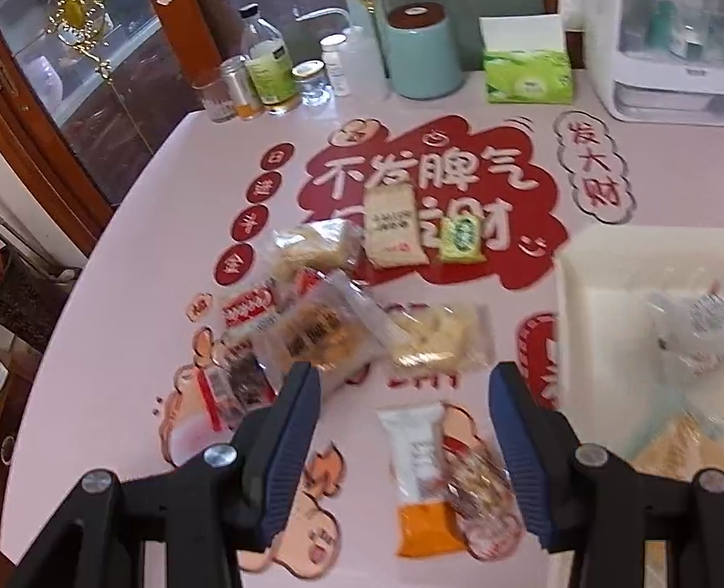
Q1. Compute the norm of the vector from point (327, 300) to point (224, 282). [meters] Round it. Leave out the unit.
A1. 0.18

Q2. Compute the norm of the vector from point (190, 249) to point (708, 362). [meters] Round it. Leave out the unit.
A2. 0.59

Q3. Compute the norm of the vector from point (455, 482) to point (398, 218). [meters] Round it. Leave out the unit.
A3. 0.28

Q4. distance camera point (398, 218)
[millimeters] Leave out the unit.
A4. 467

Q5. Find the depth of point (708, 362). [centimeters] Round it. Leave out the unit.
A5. 27

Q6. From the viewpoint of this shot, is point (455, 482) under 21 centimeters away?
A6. no

